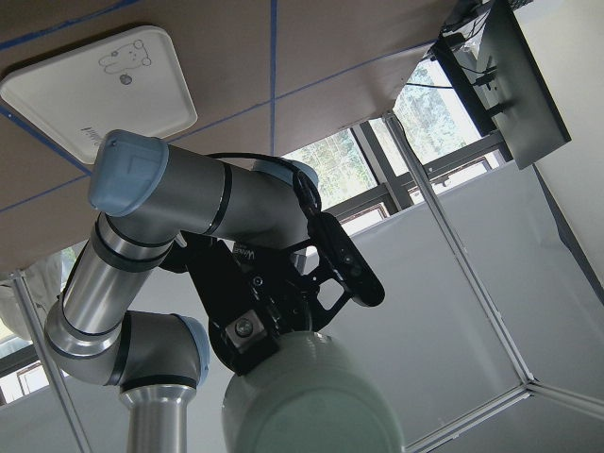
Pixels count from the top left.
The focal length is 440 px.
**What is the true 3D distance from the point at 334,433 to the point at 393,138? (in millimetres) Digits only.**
1188

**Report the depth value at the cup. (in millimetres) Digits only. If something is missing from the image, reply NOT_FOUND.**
246

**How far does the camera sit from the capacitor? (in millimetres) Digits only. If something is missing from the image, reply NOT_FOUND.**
NOT_FOUND

